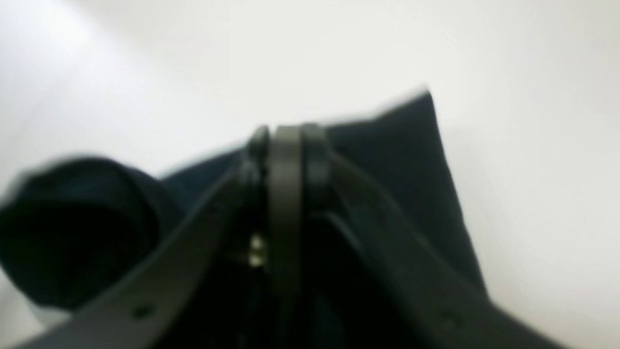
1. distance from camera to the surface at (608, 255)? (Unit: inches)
7.7 in
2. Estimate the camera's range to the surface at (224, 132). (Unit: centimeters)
26.4 cm
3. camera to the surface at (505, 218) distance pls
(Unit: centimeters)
21.1 cm
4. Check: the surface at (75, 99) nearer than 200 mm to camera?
No
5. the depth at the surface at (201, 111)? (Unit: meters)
0.274 m
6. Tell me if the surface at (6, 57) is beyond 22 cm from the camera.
Yes
